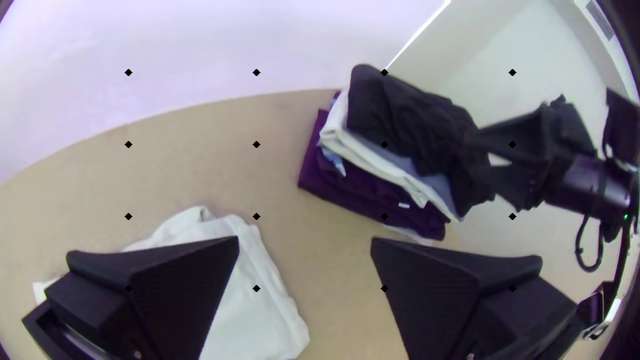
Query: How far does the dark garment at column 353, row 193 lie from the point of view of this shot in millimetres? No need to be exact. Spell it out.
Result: three hundred sixty-eight millimetres
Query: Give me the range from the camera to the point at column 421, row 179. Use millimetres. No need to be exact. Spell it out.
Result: three hundred eighteen millimetres
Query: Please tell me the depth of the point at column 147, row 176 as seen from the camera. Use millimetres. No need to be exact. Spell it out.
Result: two hundred sixty-four millimetres
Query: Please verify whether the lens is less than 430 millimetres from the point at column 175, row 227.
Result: yes
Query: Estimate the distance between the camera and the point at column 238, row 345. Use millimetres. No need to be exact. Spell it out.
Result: two hundred fifteen millimetres
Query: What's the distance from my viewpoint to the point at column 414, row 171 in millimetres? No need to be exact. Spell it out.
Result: three hundred fourteen millimetres
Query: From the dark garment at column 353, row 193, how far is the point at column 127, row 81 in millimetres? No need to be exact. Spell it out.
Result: four hundred sixty-one millimetres
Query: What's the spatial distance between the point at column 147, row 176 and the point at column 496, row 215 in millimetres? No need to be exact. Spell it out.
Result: one thousand seven hundred thirty-two millimetres
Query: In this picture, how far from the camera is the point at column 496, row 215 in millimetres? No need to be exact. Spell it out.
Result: one thousand one hundred twenty millimetres
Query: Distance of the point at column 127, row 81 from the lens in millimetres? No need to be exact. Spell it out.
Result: two hundred ninety-eight millimetres
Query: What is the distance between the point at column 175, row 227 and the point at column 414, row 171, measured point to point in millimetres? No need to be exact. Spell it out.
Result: three hundred thirty-eight millimetres
